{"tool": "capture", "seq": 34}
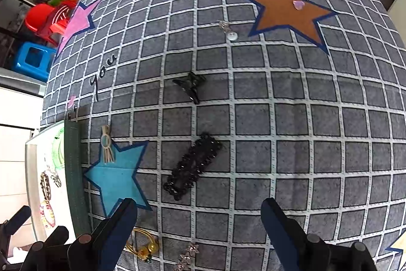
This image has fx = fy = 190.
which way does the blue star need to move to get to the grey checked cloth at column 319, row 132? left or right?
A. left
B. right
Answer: B
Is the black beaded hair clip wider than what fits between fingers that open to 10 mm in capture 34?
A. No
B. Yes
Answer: B
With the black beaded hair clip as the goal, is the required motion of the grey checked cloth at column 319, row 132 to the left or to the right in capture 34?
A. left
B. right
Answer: A
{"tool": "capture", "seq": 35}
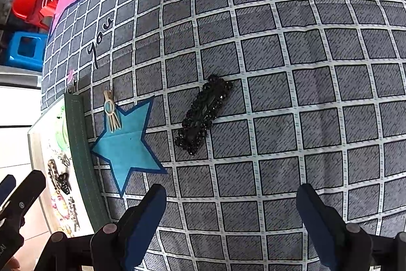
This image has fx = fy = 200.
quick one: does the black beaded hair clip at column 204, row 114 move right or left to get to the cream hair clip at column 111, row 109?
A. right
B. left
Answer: B
